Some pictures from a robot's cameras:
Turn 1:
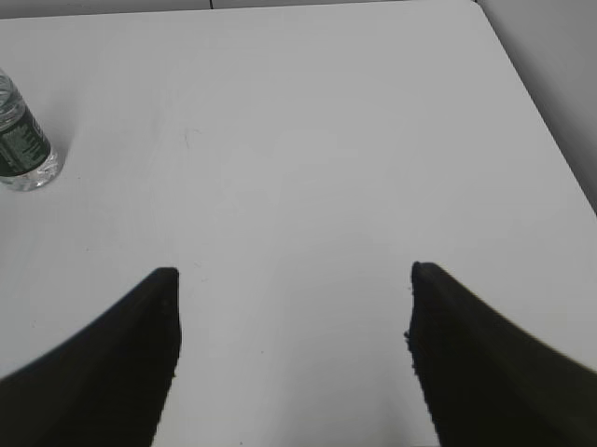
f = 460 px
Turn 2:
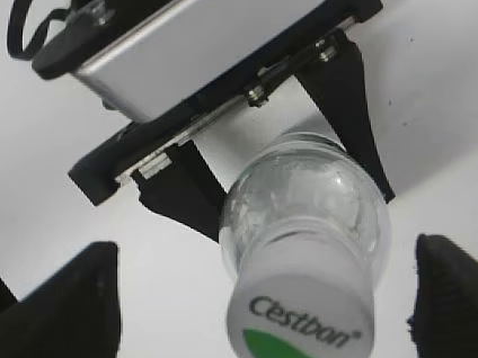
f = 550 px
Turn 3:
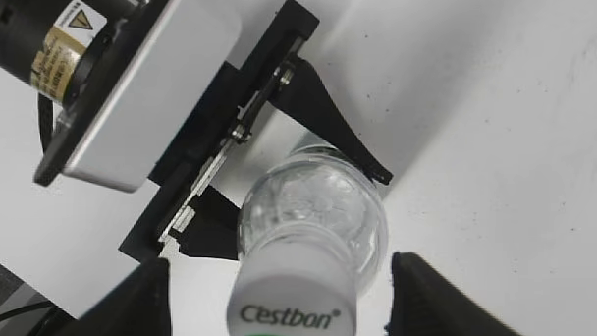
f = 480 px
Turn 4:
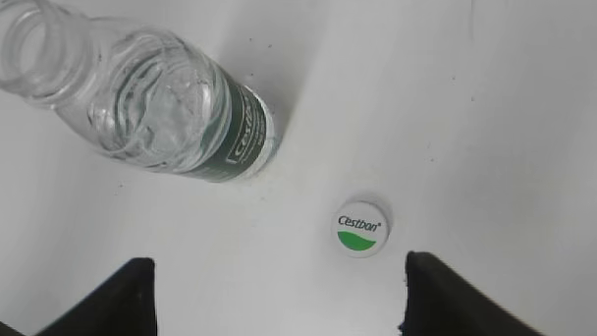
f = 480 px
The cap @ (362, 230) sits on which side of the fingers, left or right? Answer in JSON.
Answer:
{"answer": "right"}
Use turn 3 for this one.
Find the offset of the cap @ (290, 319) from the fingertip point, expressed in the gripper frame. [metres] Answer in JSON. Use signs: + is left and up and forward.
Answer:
{"left_m": -0.002, "up_m": 0.000, "forward_m": -0.009}
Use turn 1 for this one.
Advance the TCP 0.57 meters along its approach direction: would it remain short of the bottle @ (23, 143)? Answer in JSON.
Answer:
{"answer": false}
